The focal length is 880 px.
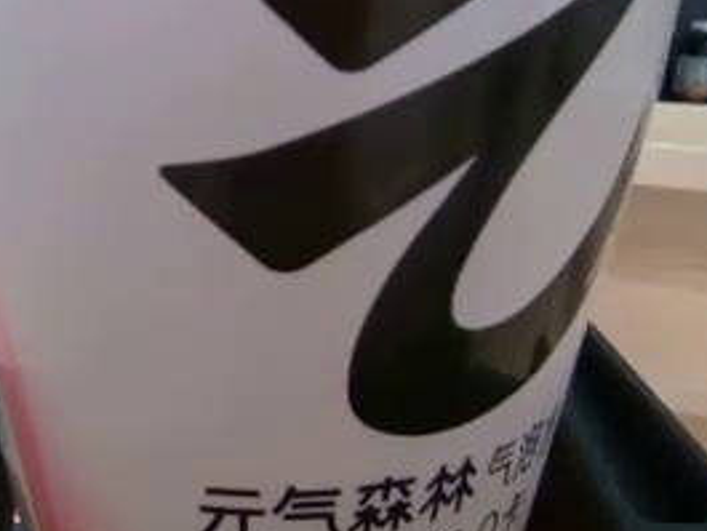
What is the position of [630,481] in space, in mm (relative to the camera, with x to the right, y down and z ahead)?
(27, 22, 93)

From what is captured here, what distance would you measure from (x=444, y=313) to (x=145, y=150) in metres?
0.025

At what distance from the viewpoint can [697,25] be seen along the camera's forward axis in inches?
71.77

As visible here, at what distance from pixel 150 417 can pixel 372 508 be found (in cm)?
2.0

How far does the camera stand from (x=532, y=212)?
0.066 metres

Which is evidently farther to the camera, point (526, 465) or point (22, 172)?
point (526, 465)

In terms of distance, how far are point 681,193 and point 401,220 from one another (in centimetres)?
45.6

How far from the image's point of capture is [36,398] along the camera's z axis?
0.067 m

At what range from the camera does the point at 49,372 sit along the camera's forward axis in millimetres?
65

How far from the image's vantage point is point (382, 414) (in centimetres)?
6.8

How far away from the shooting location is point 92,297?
6.0 centimetres

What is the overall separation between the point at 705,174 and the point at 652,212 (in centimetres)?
8.1

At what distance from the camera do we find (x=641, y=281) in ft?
1.671

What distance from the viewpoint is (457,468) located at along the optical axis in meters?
0.075

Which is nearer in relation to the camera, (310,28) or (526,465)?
(310,28)

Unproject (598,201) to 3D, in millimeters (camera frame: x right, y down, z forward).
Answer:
(18, -5, 70)

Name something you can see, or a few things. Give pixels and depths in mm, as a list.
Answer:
- bottle (276, 220): 58 mm
